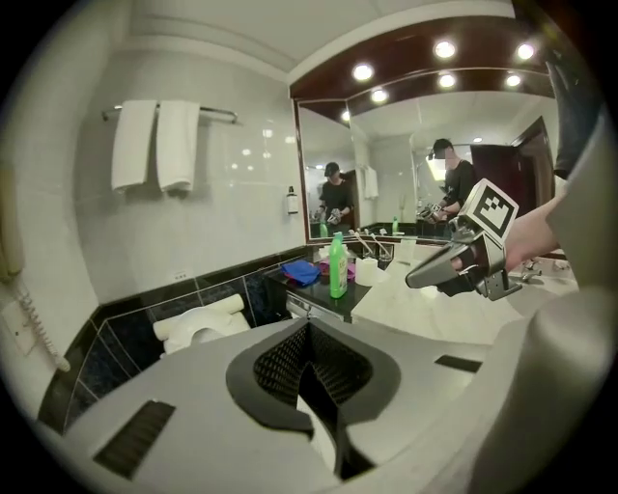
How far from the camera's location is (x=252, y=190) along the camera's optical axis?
0.71 m

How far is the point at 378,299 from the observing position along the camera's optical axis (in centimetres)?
47.1

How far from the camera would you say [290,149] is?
0.85 m

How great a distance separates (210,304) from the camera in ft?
1.88

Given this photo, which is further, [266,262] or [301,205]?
[301,205]

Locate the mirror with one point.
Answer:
[386,165]

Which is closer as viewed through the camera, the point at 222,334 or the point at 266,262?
the point at 222,334

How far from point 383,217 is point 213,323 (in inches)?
92.15

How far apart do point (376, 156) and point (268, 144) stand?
1.87 metres

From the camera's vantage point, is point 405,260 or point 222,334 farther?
point 405,260

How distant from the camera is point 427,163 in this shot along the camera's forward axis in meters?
1.67

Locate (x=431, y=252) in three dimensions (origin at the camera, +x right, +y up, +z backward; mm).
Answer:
(714, -68, -692)

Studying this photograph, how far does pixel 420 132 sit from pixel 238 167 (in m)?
2.44

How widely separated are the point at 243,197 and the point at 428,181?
247.8 centimetres

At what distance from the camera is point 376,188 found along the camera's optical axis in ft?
6.15

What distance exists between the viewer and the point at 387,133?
1.68m

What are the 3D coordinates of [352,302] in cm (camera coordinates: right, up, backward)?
(16.1, -22.3, -48.6)

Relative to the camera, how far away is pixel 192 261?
52.7 cm
